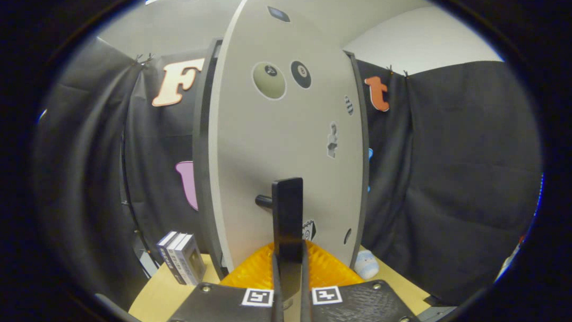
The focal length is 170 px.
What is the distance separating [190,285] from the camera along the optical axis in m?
0.440

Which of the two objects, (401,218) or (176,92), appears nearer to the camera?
(176,92)

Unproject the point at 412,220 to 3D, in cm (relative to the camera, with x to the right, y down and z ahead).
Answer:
(95.3, 49.5, 98.3)

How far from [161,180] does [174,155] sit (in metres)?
0.152

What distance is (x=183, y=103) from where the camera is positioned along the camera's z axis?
2.266 feet

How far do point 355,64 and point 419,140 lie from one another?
106.4 cm

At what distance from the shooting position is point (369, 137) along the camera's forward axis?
1.065 metres

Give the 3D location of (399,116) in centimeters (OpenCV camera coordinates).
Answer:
(86.8, -41.8, 111.0)

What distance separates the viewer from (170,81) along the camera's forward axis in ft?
2.188

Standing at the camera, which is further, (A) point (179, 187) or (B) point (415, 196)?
(B) point (415, 196)

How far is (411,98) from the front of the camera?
1.108 meters

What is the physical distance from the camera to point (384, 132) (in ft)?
3.583

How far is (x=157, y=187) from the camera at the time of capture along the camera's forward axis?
2.156 ft

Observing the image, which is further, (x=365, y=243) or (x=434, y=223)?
(x=365, y=243)

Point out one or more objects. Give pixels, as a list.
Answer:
- dark upright handle [288, 216]
- cabinet door [288, 152]
- wooden table [161, 295]
- black cloth wall [458, 178]

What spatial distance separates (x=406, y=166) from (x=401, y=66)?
3.734 feet

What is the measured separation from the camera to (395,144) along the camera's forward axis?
43.22 inches

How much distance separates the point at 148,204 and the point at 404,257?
5.883 feet
